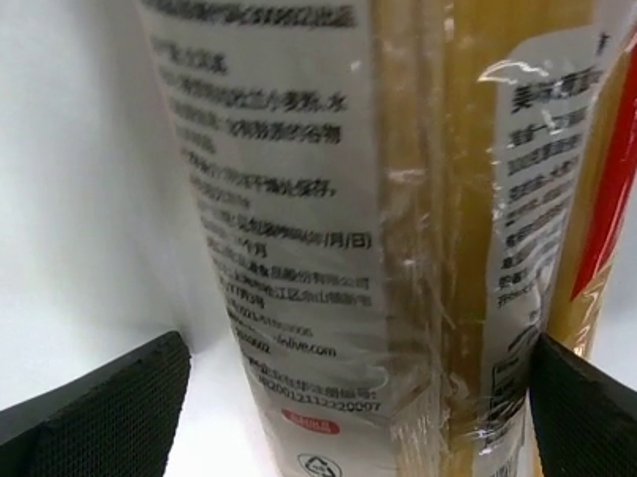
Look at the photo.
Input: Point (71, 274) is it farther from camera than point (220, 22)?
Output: yep
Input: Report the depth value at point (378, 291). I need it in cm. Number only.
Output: 10.3
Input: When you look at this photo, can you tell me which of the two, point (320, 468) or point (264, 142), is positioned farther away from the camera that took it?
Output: point (320, 468)
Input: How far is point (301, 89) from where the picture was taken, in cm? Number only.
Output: 8.3
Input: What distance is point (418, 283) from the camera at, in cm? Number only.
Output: 10.3
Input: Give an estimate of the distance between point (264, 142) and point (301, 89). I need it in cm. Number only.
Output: 1.0
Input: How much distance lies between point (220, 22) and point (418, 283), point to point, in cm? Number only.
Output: 5.0
